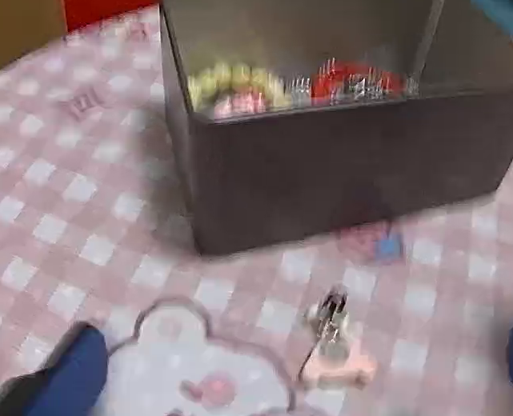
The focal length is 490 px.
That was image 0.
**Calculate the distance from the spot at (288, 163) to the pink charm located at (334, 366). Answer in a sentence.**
Measured in 3D, the distance from the spot at (288, 163) to the pink charm located at (334, 366) is 7.0 cm.

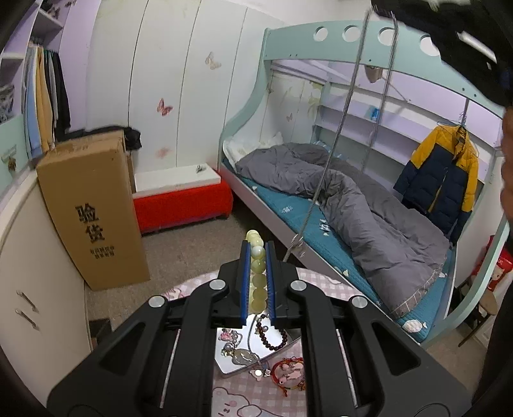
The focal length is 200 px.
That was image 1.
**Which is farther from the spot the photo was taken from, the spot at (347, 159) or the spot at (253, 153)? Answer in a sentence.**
When the spot at (347, 159) and the spot at (253, 153) are compared by camera distance, the farther is the spot at (347, 159).

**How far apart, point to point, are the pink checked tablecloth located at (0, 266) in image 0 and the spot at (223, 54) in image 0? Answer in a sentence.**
From the pink checked tablecloth located at (0, 266) in image 0 to the spot at (223, 54) in image 0 it is 13.6 cm.

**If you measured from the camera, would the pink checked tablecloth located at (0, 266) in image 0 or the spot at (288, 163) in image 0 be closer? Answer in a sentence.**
Comparing the pink checked tablecloth located at (0, 266) in image 0 and the spot at (288, 163) in image 0, the smaller distance from the camera belongs to the spot at (288, 163) in image 0.

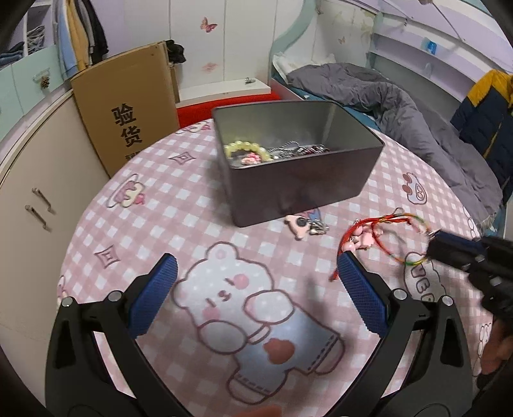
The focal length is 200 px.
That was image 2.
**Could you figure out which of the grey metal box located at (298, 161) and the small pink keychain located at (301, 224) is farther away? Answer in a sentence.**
Of the pair the grey metal box located at (298, 161) and the small pink keychain located at (301, 224), the one farther out is the small pink keychain.

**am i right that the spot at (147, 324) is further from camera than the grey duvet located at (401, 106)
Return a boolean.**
false

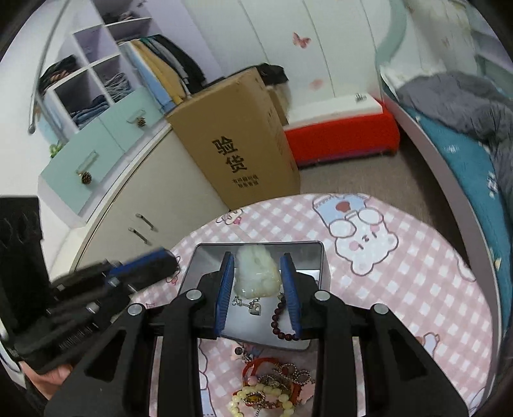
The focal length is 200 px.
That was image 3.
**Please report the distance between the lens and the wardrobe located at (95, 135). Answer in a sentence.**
The camera depth at the wardrobe located at (95, 135) is 60.0 cm.

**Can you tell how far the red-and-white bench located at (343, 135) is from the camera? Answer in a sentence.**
The red-and-white bench located at (343, 135) sits 110.4 cm from the camera.

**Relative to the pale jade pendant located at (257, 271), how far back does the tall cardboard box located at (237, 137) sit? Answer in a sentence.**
Depth-wise, the tall cardboard box located at (237, 137) exceeds the pale jade pendant located at (257, 271) by 76.2 cm.

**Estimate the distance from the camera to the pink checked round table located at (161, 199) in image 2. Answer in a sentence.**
Along the camera's viewing axis, the pink checked round table located at (161, 199) in image 2 is 18.6 cm out.

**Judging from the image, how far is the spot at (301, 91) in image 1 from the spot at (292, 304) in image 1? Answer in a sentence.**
From the spot at (301, 91) in image 1 to the spot at (292, 304) in image 1 it is 210.7 cm.

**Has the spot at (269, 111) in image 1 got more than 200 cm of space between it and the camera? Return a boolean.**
false

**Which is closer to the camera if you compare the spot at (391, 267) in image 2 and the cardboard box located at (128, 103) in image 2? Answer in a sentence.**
Between the spot at (391, 267) in image 2 and the cardboard box located at (128, 103) in image 2, the lens is nearest to the spot at (391, 267) in image 2.

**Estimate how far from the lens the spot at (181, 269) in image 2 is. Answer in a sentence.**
The camera sees the spot at (181, 269) in image 2 at a depth of 14.2 cm.

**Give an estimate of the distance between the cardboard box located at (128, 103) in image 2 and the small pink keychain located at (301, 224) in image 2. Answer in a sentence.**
A straight line from the cardboard box located at (128, 103) in image 2 to the small pink keychain located at (301, 224) in image 2 would be 87.4 cm long.

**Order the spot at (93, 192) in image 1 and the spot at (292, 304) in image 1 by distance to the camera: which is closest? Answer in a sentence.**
Of the spot at (93, 192) in image 1 and the spot at (292, 304) in image 1, the shallower in depth is the spot at (292, 304) in image 1.

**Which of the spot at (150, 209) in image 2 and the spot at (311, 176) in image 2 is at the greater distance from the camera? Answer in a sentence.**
Seen from the camera, of the spot at (150, 209) in image 2 and the spot at (311, 176) in image 2 the further one is the spot at (150, 209) in image 2.

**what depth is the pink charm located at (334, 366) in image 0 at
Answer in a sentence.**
The photo places the pink charm located at (334, 366) in image 0 at a depth of 16.0 cm.

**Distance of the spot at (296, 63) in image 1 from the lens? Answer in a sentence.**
Measured from the camera, the spot at (296, 63) in image 1 is 154.1 cm away.

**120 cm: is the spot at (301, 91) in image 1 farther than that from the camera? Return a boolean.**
true

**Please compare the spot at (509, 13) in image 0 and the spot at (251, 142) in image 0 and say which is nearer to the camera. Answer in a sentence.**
Between the spot at (509, 13) in image 0 and the spot at (251, 142) in image 0, the one closer to the camera is the spot at (251, 142) in image 0.

